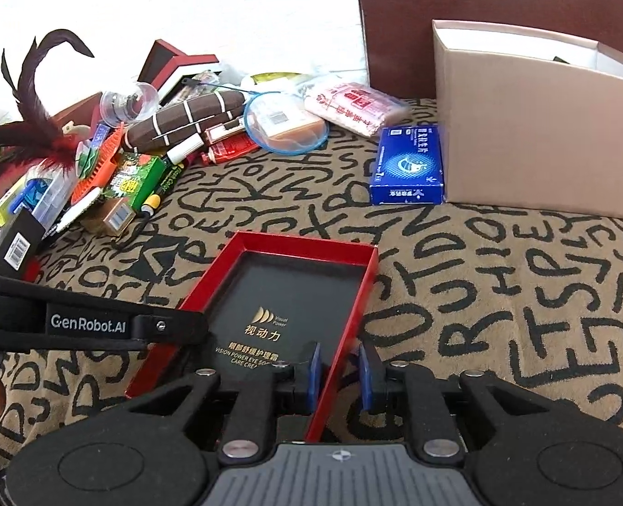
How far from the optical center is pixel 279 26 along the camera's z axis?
1.493ft

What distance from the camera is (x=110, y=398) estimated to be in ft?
0.539

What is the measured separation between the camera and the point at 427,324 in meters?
0.171

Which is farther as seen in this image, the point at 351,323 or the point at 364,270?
the point at 364,270

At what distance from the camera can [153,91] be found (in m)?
0.337

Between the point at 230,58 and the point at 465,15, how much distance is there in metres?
0.377

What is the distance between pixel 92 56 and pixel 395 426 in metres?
0.450

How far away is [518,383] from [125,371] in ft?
0.717

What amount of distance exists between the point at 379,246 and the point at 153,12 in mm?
598

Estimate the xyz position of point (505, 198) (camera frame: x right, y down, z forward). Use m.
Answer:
(0.146, -0.043, 0.228)

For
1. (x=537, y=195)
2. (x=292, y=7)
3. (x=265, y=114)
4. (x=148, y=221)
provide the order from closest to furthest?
(x=537, y=195), (x=148, y=221), (x=265, y=114), (x=292, y=7)

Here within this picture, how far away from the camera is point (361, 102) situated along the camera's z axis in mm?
347

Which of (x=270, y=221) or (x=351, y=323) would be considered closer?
(x=351, y=323)

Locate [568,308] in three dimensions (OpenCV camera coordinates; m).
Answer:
(0.146, 0.030, 0.154)

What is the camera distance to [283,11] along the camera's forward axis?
1.430 ft

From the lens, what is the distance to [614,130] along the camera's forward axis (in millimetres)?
155

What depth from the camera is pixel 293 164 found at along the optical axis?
1.110 ft

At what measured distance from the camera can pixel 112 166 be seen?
31.9 centimetres

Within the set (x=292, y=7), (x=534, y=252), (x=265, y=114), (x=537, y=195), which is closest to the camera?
(x=534, y=252)

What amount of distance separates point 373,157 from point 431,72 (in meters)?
0.236

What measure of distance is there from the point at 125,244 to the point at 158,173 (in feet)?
0.307

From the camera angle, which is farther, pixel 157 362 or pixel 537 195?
pixel 537 195

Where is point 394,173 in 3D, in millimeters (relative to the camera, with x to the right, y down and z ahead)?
(65, -64, 260)
